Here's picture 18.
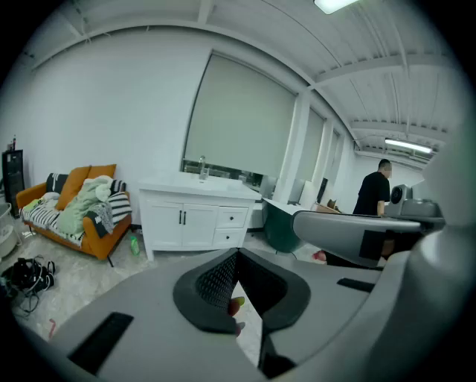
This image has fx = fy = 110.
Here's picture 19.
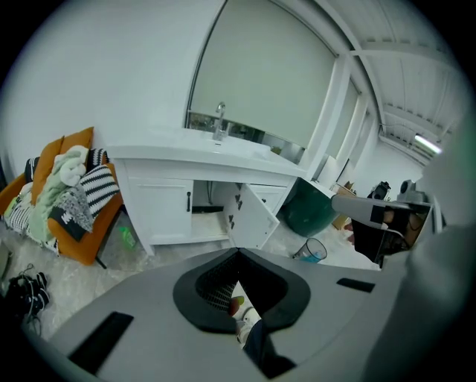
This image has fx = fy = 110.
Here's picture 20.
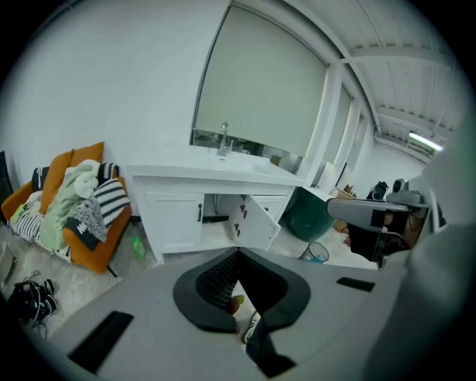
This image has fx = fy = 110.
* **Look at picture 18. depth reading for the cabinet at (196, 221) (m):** 0.9
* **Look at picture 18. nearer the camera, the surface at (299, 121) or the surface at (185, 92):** surface at (185, 92)
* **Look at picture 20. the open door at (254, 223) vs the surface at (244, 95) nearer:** open door at (254, 223)
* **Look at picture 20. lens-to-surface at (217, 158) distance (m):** 0.9
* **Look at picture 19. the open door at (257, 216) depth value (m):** 0.5
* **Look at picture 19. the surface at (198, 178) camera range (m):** 0.5
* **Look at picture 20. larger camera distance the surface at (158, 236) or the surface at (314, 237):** surface at (314, 237)
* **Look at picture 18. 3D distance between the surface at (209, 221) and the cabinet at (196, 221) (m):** 0.1
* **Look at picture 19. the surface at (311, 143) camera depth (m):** 1.4
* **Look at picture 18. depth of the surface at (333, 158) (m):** 2.4
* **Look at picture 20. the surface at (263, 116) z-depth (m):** 1.1
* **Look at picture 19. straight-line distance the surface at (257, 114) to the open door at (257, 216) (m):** 1.0
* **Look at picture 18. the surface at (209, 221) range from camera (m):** 1.0
